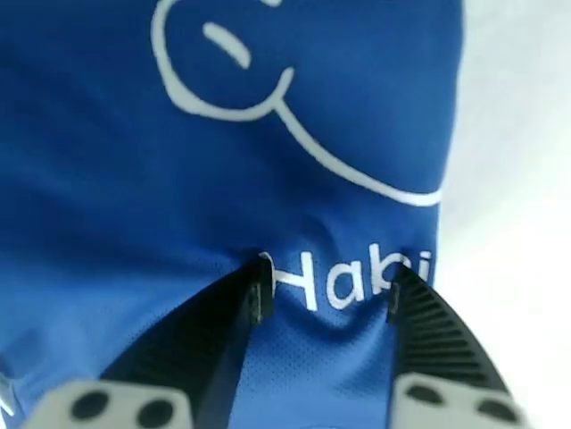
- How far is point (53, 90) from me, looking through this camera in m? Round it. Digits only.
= 0.11
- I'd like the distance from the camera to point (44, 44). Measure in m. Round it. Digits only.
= 0.10
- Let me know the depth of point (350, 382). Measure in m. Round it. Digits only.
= 0.14
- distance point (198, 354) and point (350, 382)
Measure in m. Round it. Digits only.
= 0.08
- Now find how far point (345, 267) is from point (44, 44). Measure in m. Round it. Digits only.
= 0.10
